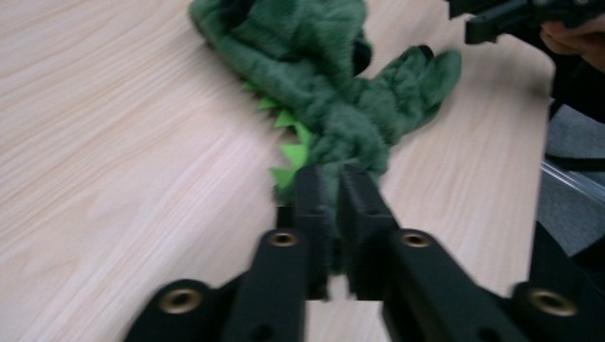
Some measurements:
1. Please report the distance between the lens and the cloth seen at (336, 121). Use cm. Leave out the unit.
20.8
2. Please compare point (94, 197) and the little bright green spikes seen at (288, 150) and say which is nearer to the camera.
point (94, 197)
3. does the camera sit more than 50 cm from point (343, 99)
No.
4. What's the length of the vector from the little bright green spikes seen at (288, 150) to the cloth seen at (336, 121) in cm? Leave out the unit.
3.8
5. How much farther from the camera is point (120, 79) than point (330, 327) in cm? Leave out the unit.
5.5
